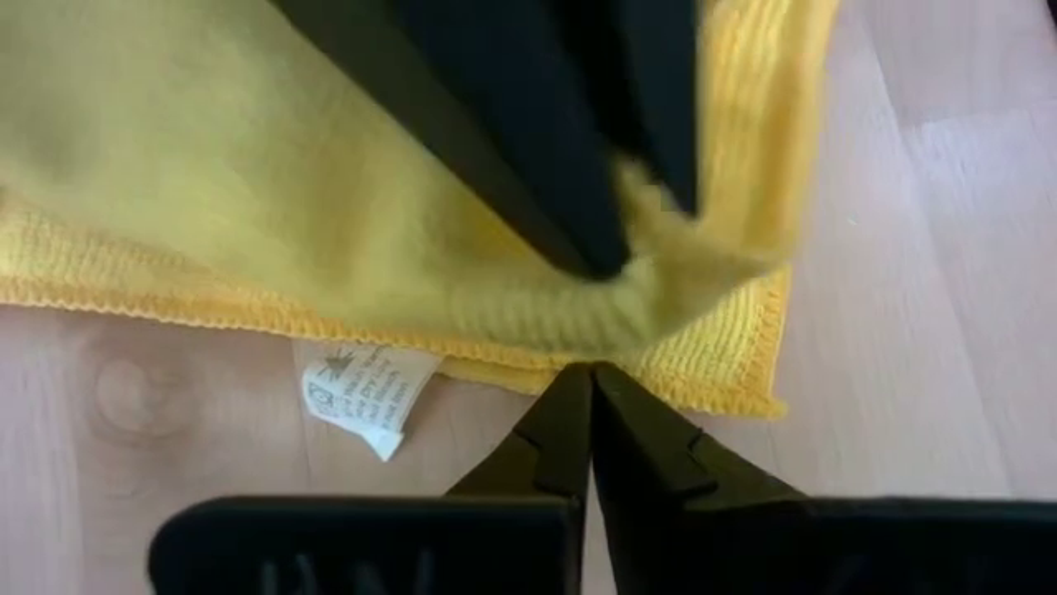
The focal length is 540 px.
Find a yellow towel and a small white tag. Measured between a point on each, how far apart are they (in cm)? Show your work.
Yellow towel: pixel (195, 139), depth ≈ 11.6 cm
Small white tag: pixel (360, 385), depth ≈ 11.1 cm
Gap in the image plane ≈ 6.5 cm
Depth gap = 11.6 - 11.1 = 0.5 cm
Total distance = √(gap in the image plane² + depth gap²) = √(6.5² + 0.5²) = 6.5 cm
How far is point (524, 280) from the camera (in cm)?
11.4
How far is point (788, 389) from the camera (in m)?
0.110
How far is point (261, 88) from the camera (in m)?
0.118
